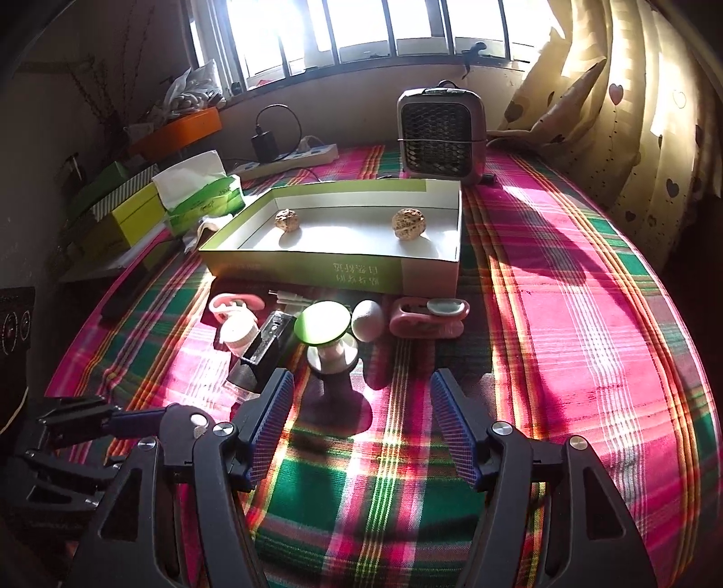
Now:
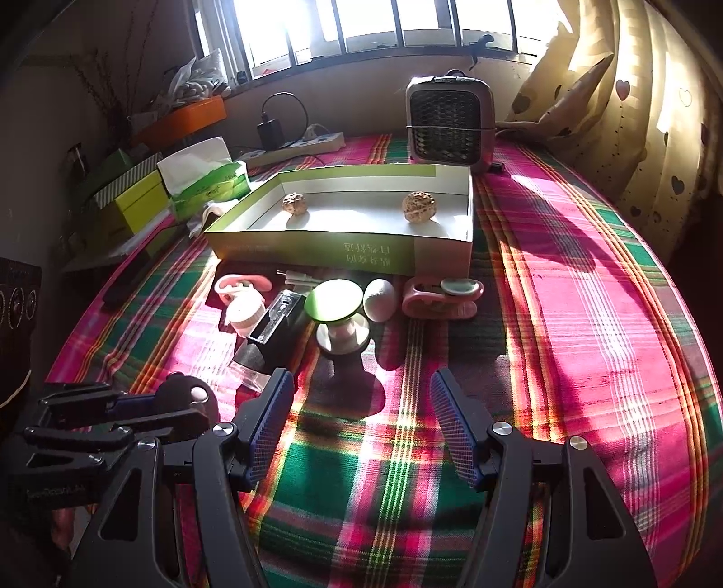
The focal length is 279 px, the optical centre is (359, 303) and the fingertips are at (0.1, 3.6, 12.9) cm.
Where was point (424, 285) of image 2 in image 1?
[411, 306]
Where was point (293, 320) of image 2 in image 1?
[283, 342]
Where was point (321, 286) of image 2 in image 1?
[311, 308]
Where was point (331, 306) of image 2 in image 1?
[319, 329]
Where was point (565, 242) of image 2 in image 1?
[555, 255]
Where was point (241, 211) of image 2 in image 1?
[234, 228]
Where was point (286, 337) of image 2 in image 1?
[278, 358]
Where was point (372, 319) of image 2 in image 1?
[360, 339]
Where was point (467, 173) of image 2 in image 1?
[457, 187]
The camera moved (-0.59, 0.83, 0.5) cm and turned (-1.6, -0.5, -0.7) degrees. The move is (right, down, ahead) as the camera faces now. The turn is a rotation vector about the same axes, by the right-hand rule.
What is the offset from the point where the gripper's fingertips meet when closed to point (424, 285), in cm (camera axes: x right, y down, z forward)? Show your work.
Match in image 1: (411, 306)
Lens distortion: small
With the camera's turn undone = (411, 306) rotated by (1.6, 0.5, 0.7) degrees = (414, 299)
Parallax in y = 299 - 285 = 14 px
Pixels from centre = 299 - 303 = -4 px
Depth = (focal length × move down - pixels from centre × move ahead) / parallax = (279 × 0.83 - (-4) × 0.5) / 14 = (231.57 - (-2)) / 14 = 233.57 / 14 = 16.7 cm
Right of the camera = (x - centre x) × depth / focal length = (424 - 359) × 16.7 / 279 = 3.9 cm
Down from the camera = (y - centre y) × depth / focal length = (285 - 303) × 16.7 / 279 = -1.1 cm
From the fingertips = (right, down, depth) - fingertips = (3.9, -1.1, 16.7) - (0.1, 3.6, 12.9) = (3.8, -4.7, 3.8) cm
Between the fingers? no
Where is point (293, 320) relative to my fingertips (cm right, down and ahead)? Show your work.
Match in image 1: (283, 342)
Lens distortion: too large to triangulate
Depth by eye ≈ 16.7 cm
Right of the camera = (x - centre x) × depth / focal length = (293 - 359) × 16.7 / 279 = -4.0 cm
Down from the camera = (y - centre y) × depth / focal length = (320 - 303) × 16.7 / 279 = 1.0 cm
From the fingertips = (right, down, depth) - fingertips = (-4.0, 1.0, 16.7) - (0.1, 3.6, 12.9) = (-4.1, -2.6, 3.8) cm
Between the fingers? no
